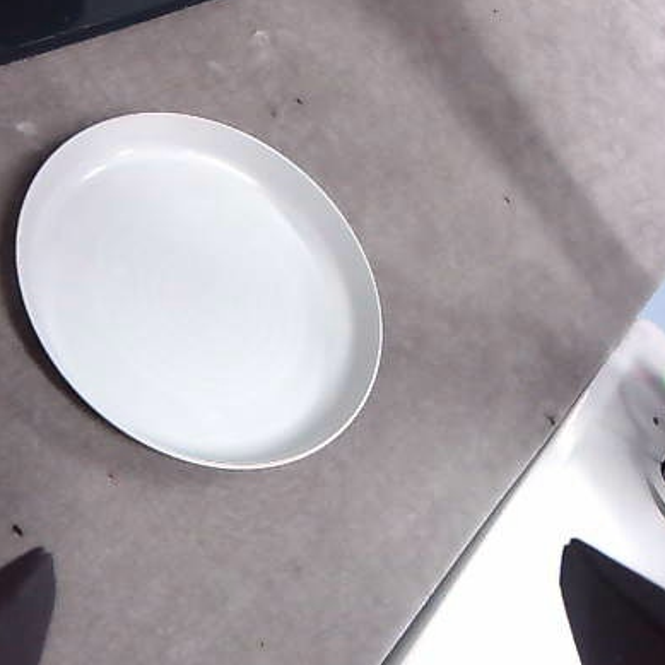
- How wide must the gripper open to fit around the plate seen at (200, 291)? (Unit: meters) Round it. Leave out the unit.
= 0.19
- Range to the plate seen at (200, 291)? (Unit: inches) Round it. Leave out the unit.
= 15
